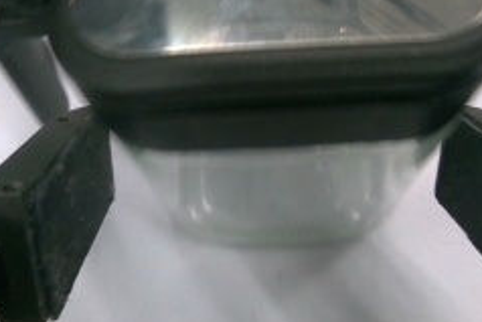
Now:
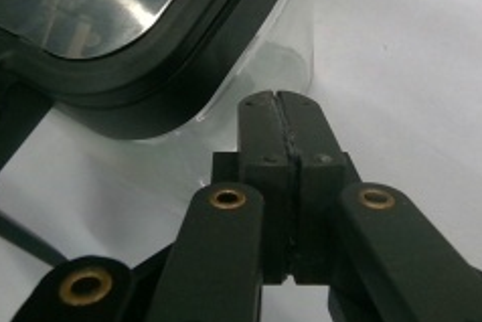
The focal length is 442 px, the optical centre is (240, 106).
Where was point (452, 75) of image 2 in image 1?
out of view
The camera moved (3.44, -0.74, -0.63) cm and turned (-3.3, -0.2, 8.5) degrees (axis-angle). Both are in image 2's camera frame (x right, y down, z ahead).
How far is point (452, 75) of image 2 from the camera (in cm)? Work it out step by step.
Same point in image 1: out of view, so can't triangulate
Depth by eye ≈ 15.3 cm
